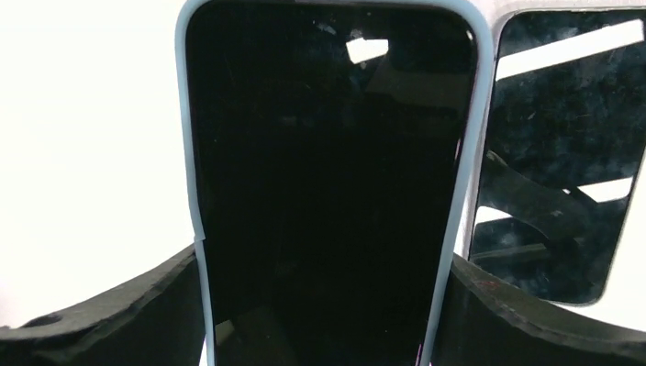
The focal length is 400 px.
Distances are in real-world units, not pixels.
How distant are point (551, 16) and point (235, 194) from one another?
161mm

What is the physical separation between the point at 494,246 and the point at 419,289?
123 millimetres

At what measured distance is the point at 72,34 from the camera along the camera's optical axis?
0.244 m

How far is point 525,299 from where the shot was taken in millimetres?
89

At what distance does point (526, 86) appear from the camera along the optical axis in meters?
0.185

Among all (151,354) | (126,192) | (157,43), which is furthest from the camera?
(126,192)

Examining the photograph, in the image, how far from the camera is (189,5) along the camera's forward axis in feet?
0.300

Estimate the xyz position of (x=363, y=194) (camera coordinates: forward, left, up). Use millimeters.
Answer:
(98, -10, -3)

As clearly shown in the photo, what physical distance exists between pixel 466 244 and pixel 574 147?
71 millimetres

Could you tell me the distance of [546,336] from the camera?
6.4cm

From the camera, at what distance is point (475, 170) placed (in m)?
0.204

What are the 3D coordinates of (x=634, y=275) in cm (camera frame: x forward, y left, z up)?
(20.2, -16.1, -4.8)

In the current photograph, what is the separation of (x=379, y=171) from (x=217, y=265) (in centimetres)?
5.5

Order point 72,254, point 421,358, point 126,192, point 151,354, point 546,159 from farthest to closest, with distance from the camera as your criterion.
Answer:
point 72,254 → point 126,192 → point 546,159 → point 421,358 → point 151,354

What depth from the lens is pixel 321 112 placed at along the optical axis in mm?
94

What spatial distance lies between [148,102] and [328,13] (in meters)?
0.191

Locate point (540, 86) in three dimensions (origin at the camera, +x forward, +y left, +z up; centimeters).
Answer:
(18.3, -10.0, 4.4)

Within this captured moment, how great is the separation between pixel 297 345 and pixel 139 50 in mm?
201

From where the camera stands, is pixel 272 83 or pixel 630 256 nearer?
pixel 272 83

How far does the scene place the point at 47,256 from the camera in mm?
304

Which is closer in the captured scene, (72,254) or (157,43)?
(157,43)

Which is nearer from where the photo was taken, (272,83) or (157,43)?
(272,83)

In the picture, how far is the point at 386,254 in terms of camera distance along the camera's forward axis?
0.104 m
